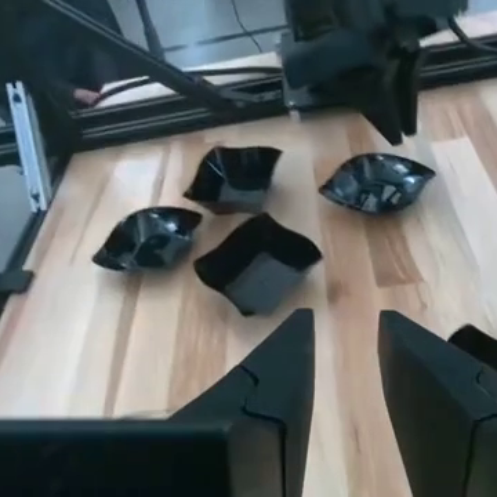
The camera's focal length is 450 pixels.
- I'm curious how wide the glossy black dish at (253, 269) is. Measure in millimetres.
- 80 mm
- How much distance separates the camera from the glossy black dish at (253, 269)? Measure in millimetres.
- 407 mm
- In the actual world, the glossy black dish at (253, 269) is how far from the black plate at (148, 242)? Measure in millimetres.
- 113 mm
